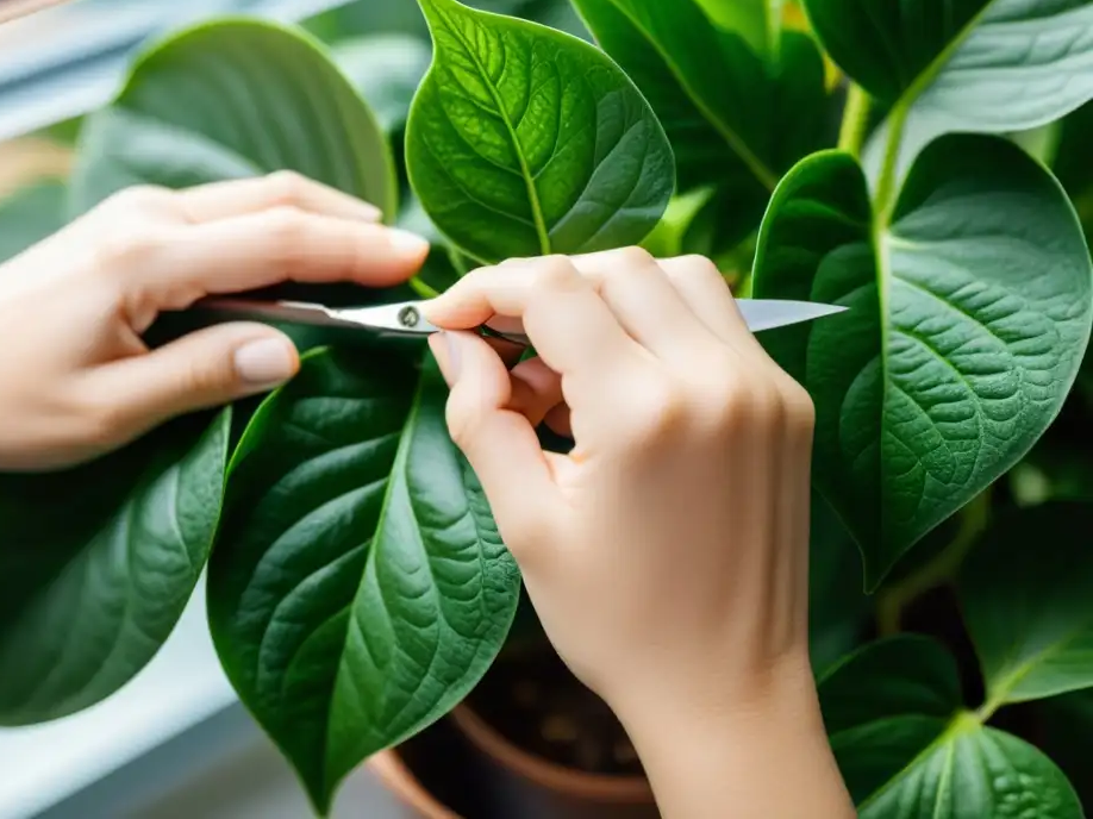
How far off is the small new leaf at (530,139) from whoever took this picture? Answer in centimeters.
The camera is 44 cm from the small new leaf at (530,139).
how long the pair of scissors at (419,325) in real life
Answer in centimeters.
I'd say 17 cm.
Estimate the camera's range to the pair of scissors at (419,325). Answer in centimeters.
The depth is 44 cm.
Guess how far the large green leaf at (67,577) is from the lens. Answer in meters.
I'd say 0.47 m.
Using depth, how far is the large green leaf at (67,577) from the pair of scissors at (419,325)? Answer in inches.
Close to 5 in.
